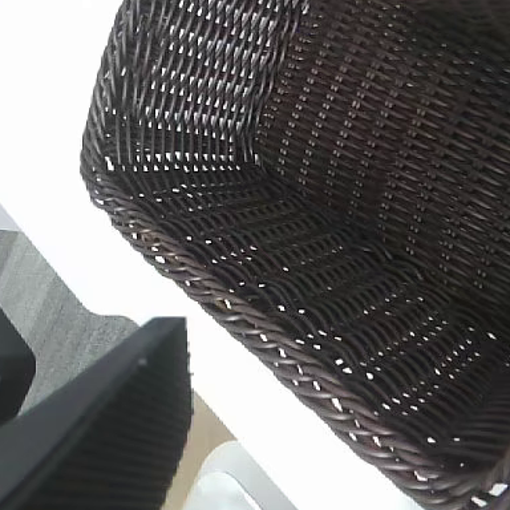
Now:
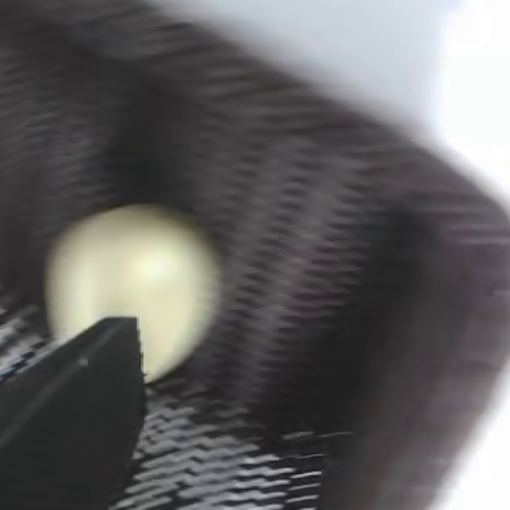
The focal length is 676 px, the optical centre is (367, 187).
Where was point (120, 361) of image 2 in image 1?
on the gripper
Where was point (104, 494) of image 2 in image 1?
on the gripper
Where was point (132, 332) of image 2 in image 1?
on the gripper
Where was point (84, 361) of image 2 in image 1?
on the gripper
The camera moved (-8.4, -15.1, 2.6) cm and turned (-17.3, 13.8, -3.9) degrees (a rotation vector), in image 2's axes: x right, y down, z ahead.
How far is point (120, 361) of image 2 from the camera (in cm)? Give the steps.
Match in image 1: it moves with the camera, so can't triangulate
Depth by eye ≈ 11.3 cm
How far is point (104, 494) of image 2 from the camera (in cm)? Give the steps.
Match in image 1: it moves with the camera, so can't triangulate
Depth by eye ≈ 10.8 cm
